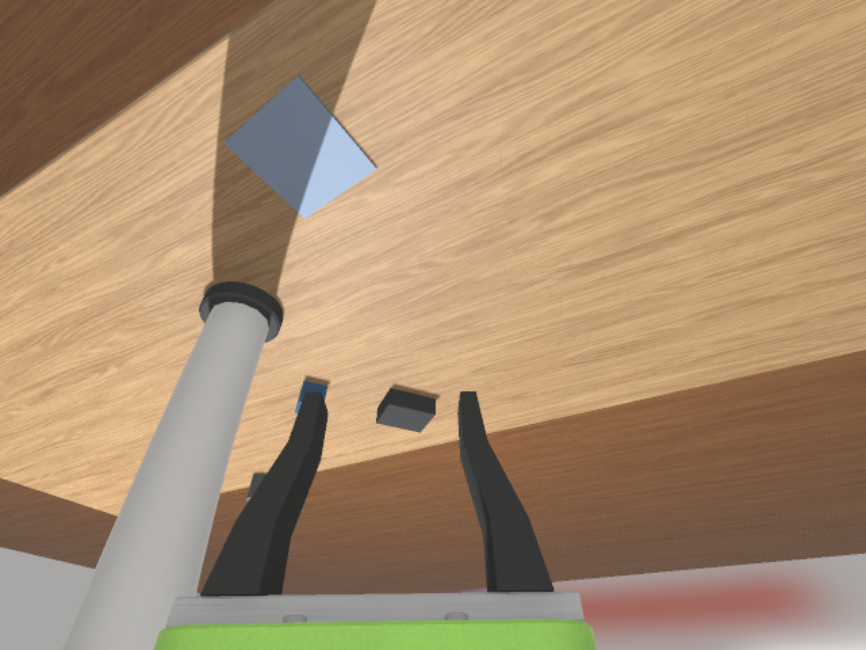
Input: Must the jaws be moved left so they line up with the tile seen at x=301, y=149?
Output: yes
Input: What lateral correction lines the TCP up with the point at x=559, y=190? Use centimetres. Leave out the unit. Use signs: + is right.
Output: 13
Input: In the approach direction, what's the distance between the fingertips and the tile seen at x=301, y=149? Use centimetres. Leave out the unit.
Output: 28
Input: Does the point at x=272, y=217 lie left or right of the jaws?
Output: left
